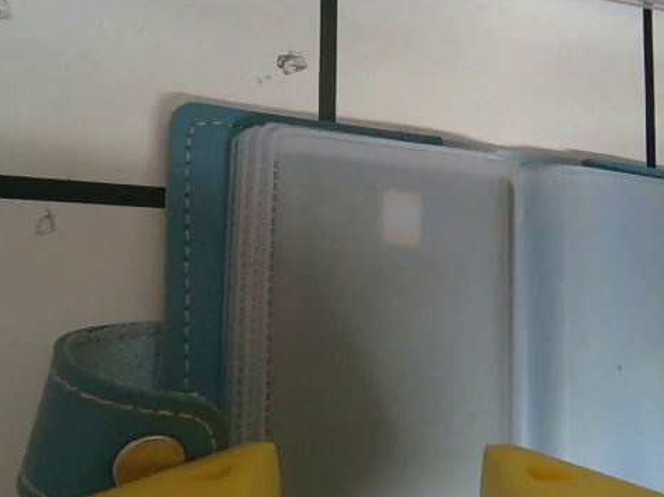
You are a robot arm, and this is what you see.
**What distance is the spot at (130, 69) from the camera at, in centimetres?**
Approx. 10.7 cm

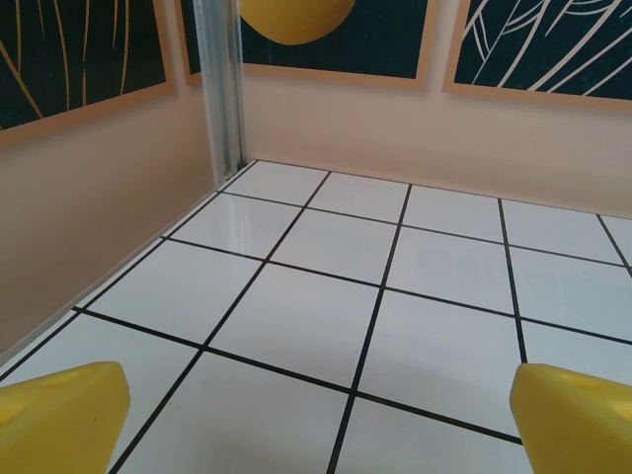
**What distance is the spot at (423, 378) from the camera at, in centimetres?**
Approx. 23.6 cm

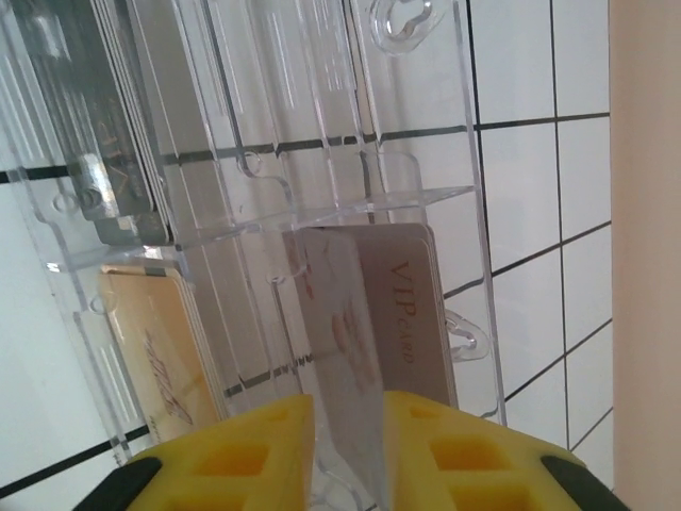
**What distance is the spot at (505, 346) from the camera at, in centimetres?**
Approx. 30.8 cm

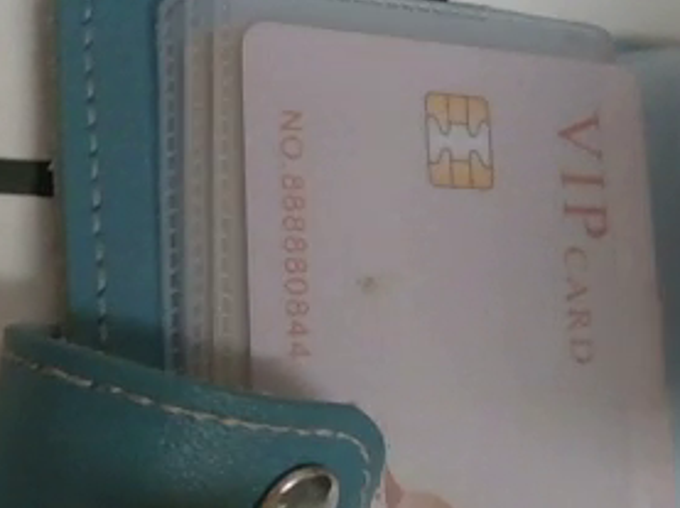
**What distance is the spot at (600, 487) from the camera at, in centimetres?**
Approx. 11.8 cm

